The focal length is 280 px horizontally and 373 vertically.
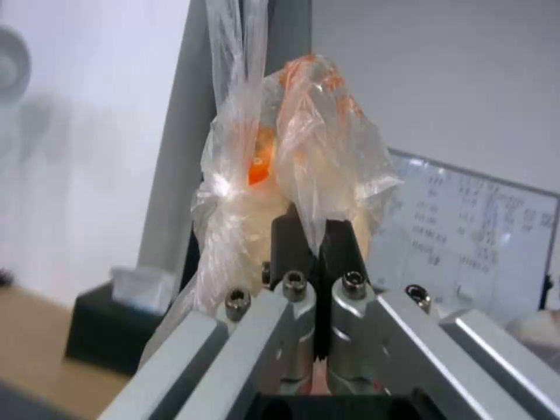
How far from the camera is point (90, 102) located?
757 millimetres

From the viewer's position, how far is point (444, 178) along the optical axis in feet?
8.438

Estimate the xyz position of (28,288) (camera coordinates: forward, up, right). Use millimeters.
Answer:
(747, -152, -654)

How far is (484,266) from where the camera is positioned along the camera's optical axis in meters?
2.532

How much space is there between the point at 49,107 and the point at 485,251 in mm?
3058

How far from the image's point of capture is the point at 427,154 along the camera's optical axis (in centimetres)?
261.4

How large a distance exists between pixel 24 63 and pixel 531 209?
10.893 feet

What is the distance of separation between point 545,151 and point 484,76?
695mm

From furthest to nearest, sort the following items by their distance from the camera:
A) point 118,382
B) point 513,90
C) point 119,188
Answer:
point 513,90
point 119,188
point 118,382

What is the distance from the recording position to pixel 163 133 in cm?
73.2

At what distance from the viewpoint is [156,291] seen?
2.034 feet

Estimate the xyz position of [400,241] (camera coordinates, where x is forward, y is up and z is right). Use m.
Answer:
(2.636, -0.217, 1.118)

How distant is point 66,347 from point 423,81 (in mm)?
2914

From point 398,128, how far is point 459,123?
0.525 metres

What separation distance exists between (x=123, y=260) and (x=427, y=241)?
2563 millimetres

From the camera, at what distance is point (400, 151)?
2.643m

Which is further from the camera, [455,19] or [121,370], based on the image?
[455,19]

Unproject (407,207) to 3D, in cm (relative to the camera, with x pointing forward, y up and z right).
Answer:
(262.2, 1.8, 117.6)

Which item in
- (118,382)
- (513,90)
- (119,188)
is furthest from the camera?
(513,90)

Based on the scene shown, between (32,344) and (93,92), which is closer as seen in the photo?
(32,344)

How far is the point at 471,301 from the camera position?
2508 millimetres

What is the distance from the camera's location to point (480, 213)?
2.528 meters

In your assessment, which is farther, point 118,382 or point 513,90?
point 513,90
